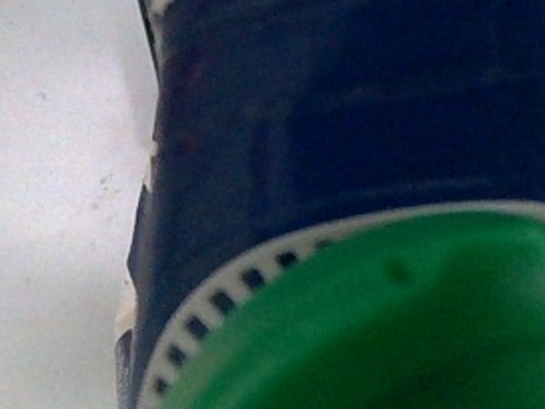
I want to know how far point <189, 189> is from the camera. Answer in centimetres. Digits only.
6.0
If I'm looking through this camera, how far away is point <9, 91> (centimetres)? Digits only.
29.8
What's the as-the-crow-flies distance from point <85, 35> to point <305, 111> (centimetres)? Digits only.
26.8
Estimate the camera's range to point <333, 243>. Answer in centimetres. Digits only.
6.3
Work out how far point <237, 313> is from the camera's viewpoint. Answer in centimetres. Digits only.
6.0
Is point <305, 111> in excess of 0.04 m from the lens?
Yes.
